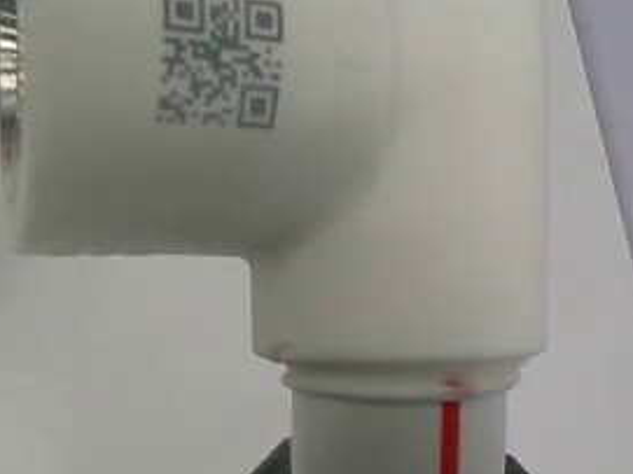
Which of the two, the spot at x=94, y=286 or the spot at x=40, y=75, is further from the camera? spot at x=94, y=286
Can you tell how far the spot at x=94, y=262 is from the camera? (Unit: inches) 19
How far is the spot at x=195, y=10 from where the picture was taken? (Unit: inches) 3
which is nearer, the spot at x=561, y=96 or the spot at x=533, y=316 spot at x=533, y=316
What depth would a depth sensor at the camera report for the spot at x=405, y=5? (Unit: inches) 4
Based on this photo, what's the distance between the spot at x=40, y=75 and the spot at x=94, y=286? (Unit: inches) 16
